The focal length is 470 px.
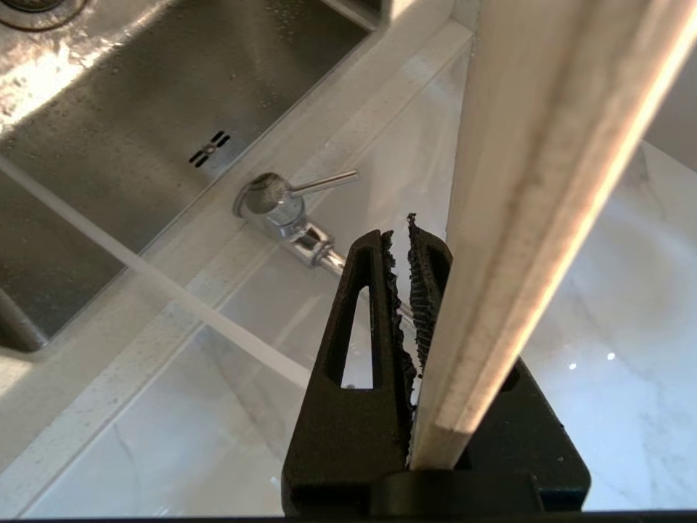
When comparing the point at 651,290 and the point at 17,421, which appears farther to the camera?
the point at 651,290

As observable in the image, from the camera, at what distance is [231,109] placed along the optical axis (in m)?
0.506

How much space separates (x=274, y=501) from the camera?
1.552ft

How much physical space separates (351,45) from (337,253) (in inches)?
9.51

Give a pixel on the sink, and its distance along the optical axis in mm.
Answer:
[72,144], 481 mm

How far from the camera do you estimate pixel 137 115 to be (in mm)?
496

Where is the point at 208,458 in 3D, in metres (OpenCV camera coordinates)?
(-0.146, 0.205, 0.486)

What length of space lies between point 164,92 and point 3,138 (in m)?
0.163

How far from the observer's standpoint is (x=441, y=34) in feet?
2.205

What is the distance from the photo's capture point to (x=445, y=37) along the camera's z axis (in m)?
0.673

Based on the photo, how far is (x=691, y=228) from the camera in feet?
1.912

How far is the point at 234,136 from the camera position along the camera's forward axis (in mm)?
497

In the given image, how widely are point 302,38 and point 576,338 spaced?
0.469 m

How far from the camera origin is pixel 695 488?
1.562 ft

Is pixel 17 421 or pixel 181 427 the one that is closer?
pixel 17 421

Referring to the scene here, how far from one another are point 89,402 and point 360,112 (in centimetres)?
45.9

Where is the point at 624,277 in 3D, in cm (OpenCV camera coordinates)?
(33.6, 1.9, 56.1)
